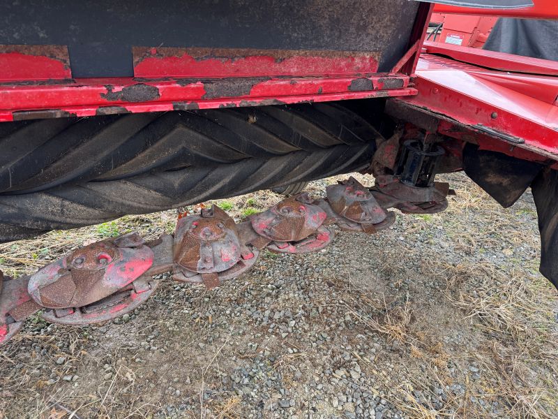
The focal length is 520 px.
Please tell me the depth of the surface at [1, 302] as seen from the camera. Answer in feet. That's 6.2 feet.
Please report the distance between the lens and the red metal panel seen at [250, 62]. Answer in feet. The camera is 5.7 feet from the red metal panel seen at [250, 62].
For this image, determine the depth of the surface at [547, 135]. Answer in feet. Estimated at 6.0 feet.
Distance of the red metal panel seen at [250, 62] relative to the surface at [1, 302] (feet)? 4.1 feet
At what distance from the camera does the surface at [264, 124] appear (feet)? Its depth is about 6.8 feet.
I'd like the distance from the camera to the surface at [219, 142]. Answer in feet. Somewhere near 6.6 feet.
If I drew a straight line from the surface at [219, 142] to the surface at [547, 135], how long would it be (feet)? About 3.9 feet, straight-line.
